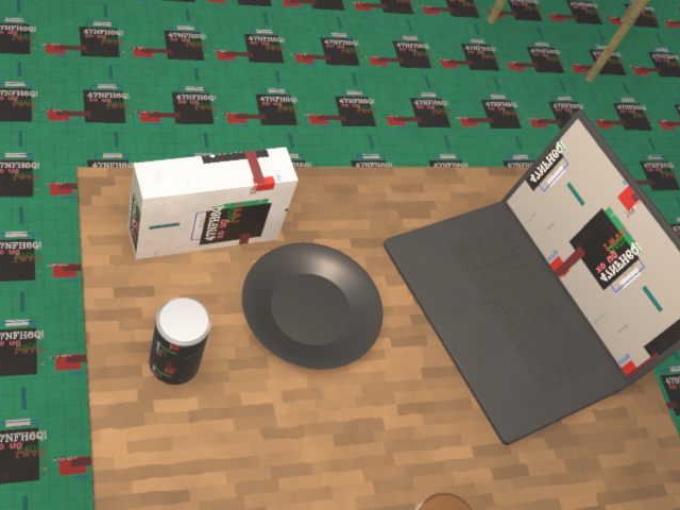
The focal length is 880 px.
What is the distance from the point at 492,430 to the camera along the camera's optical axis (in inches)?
48.18

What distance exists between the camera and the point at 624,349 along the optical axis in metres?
1.30

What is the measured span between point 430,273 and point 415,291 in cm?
4.3

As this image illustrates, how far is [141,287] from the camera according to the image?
1.21 metres

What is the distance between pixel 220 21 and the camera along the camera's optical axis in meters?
2.66

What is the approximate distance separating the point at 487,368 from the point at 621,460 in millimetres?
226

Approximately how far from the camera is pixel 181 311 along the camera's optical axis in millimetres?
1063

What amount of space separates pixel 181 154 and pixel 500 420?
1392 millimetres

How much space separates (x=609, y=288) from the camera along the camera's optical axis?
1.30 meters

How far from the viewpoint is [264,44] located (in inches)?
104.39

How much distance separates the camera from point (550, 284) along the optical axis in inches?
54.11

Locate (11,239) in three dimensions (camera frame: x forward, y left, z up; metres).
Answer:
(2.089, 0.783, 0.037)

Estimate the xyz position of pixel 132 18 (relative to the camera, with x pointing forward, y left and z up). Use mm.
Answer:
(2571, 607, 691)

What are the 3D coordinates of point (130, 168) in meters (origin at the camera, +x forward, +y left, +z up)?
(1.305, 0.311, 0.128)

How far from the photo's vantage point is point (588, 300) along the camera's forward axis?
1337 mm

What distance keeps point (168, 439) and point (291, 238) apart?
360 mm

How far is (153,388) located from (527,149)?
1.83m

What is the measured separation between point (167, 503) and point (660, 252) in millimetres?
732
